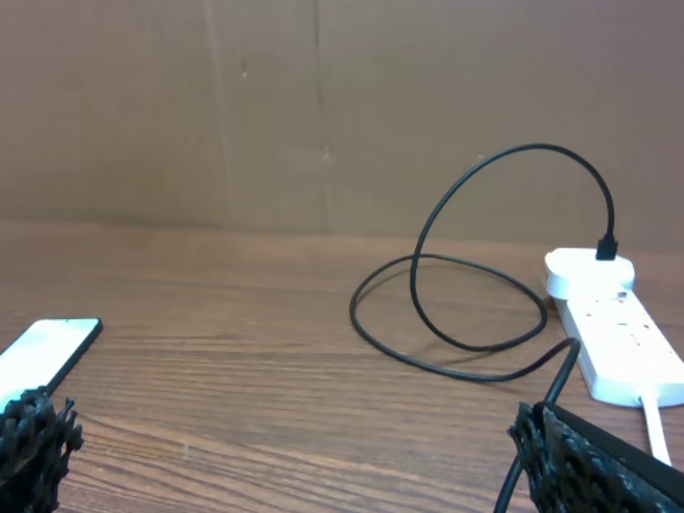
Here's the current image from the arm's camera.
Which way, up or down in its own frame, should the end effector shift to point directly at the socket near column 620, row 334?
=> down
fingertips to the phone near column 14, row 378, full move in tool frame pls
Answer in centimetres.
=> left 25.0 centimetres, then down 19.1 centimetres, then forward 24.3 centimetres
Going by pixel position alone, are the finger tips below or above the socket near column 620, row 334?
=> below
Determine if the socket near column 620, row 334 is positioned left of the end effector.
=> no
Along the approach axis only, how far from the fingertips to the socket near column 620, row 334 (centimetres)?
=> 23.5 centimetres
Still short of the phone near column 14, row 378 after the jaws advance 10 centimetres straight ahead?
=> yes
